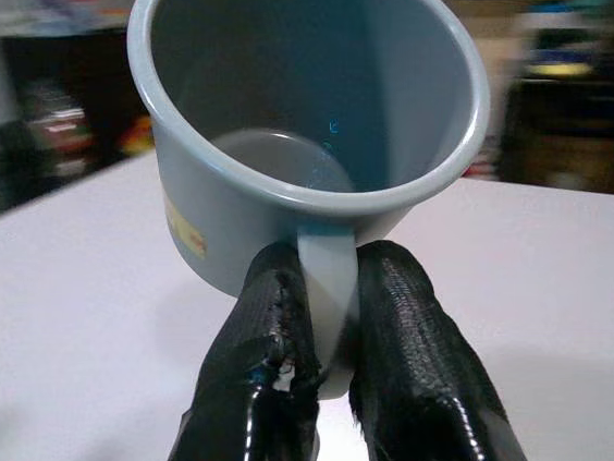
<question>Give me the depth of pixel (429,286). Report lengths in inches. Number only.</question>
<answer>3.0</answer>
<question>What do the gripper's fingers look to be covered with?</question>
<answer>They look to be covered with shiny black tape or a similar plastic-like material.</answer>
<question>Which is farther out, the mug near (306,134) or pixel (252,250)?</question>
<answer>mug near (306,134)</answer>
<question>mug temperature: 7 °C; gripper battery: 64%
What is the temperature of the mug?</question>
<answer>The mug's temperature is 7 °C.</answer>
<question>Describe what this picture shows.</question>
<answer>A gripper with two dark, shiny fingers is holding a light grey-blue mug by its handle above a white surface, with a blurry background behind it.</answer>
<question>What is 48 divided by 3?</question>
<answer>It's 16.</answer>
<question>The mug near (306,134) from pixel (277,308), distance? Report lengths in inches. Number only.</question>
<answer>4.6</answer>
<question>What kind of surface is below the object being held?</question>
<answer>It is a plain white surface that looks like a tabletop.</answer>
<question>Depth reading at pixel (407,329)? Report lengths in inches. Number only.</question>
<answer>2.6</answer>
